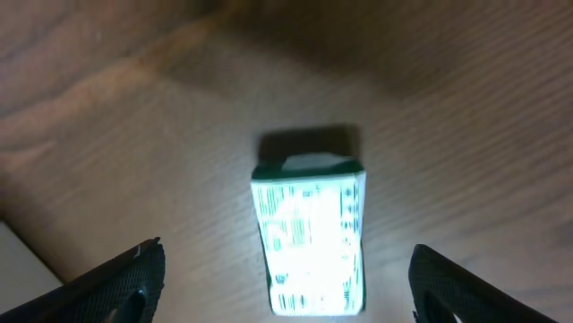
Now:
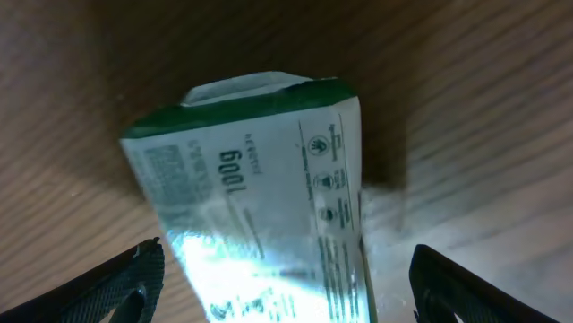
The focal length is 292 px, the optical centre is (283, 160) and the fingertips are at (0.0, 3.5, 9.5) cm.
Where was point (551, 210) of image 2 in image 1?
[474, 231]
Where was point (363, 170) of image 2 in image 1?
[365, 205]
